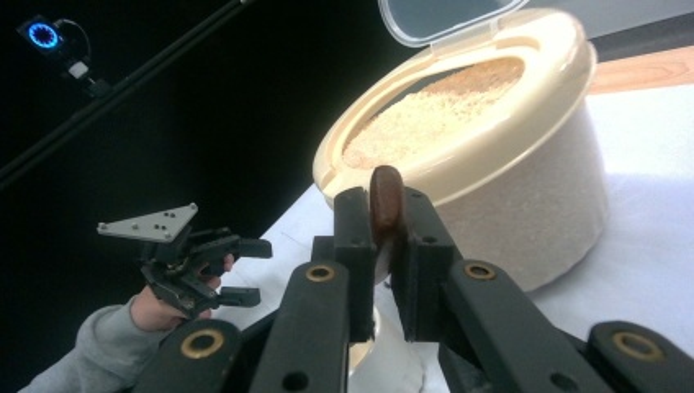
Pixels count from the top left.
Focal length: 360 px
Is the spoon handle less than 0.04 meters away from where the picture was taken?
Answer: nope
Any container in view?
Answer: yep
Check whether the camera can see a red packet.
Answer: nope
